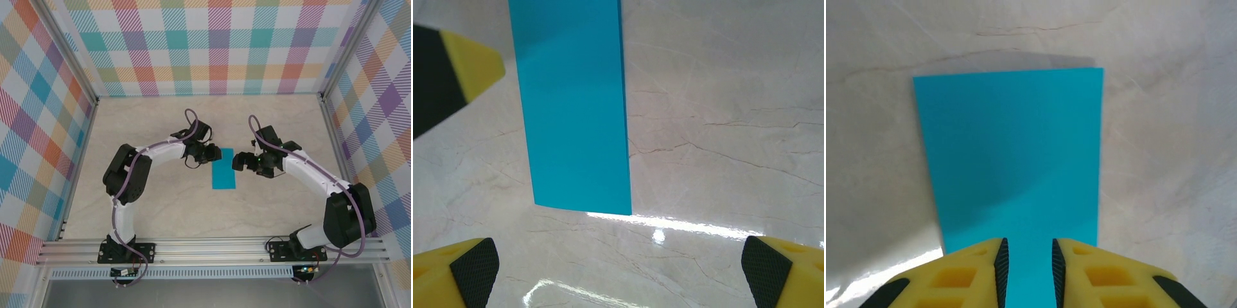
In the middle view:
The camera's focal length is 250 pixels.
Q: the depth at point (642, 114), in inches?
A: 7.0 inches
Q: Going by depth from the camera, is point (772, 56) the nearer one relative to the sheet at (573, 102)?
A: Yes
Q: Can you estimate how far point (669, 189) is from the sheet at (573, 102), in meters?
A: 0.099 meters
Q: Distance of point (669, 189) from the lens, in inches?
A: 7.1 inches
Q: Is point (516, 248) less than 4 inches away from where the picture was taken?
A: No
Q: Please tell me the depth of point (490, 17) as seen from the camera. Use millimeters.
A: 214 millimeters
